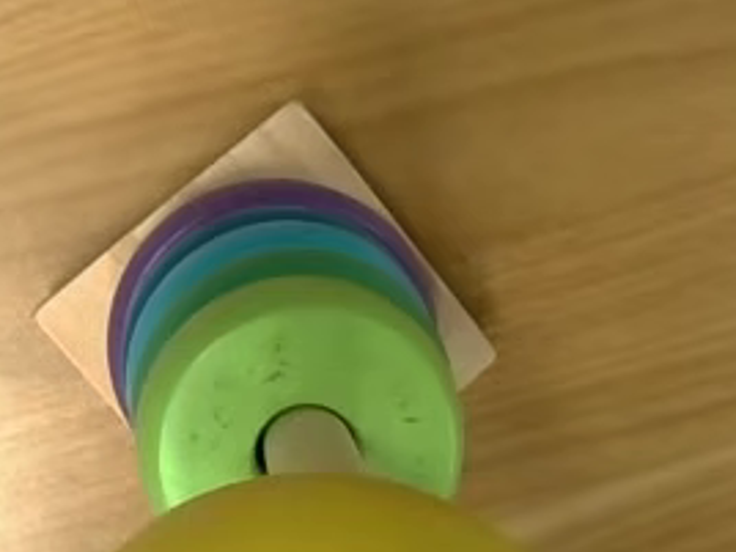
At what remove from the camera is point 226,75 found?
0.275 metres

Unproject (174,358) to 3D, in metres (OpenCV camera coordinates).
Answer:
(-0.030, 0.013, 0.167)

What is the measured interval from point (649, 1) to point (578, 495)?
0.136 metres

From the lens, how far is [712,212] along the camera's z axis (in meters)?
0.301

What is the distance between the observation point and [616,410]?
0.305m

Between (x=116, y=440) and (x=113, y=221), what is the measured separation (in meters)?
0.059

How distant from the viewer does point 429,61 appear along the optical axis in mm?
283

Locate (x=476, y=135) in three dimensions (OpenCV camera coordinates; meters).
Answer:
(0.028, -0.036, 0.287)

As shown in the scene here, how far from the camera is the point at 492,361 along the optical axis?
0.974 feet

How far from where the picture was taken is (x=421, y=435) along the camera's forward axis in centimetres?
16.9

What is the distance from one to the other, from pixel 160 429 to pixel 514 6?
16.7cm

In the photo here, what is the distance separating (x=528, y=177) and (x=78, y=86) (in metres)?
0.119

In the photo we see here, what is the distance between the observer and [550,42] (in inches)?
11.30

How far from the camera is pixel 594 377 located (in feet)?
0.992

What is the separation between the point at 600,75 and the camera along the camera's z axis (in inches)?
11.44

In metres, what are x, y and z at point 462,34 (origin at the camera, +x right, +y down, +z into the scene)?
(0.024, -0.062, 0.283)

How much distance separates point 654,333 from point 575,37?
84mm
